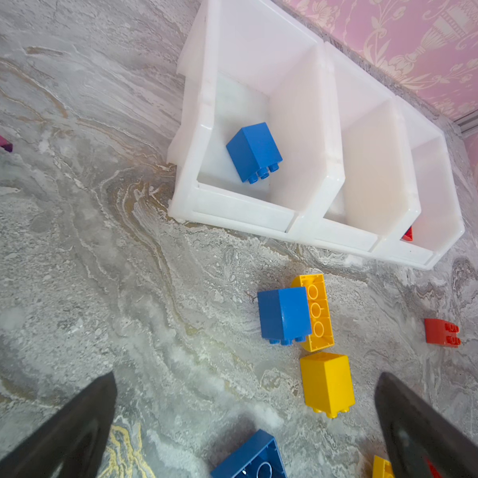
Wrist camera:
[request] Trimming the image from the bottom edge upward, which of the yellow cube at (326, 377) or the binned yellow brick at (380, 462) stays visible longer? Format: JSON
[reply] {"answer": "the yellow cube"}
[request] If the image were mirrored left to right before planning, on which side, left or right, would the yellow cube at (326, 377) appear? Format: JSON
[reply] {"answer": "left"}
[request] Suppose an object were set at the exact midpoint of the binned yellow brick at (380, 462) and the blue brick at (284, 309). Would it show up left of the binned yellow brick at (380, 462) in the image? Format: JSON
[reply] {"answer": "yes"}
[request] Moving the yellow cube at (326, 377) away from the photo's centre by pushing: which side is the pusher on, left or right? Format: JSON
[reply] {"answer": "left"}
